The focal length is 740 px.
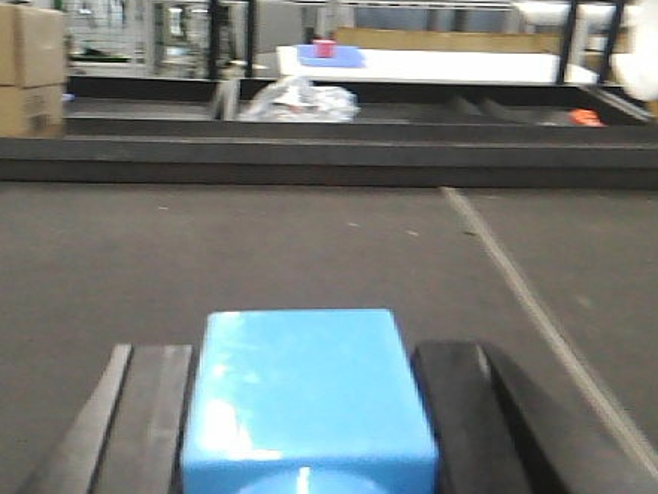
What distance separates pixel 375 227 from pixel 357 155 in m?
0.19

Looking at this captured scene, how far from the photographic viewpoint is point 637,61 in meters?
1.74

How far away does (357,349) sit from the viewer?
0.343 ft

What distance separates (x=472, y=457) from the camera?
0.09m

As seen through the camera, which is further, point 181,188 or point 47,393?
point 181,188

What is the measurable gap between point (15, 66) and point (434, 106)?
128.4cm

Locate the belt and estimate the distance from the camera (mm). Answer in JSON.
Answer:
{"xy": [5, 284], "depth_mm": 884}

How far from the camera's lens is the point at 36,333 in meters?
0.79

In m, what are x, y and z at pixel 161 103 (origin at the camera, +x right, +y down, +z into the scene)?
(-0.426, -0.365, 1.850)

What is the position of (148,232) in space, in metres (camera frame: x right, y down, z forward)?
(-0.259, -0.021, 1.050)

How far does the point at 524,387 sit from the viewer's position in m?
0.10

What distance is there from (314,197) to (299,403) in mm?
1123

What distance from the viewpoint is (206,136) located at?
1448 mm

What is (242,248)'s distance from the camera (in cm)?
101.6

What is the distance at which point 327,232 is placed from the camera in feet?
3.55

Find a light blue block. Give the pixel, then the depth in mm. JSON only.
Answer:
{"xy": [305, 387], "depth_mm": 96}

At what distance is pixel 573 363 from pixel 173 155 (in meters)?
0.72

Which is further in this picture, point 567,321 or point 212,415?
point 567,321

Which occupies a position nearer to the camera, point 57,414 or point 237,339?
point 237,339
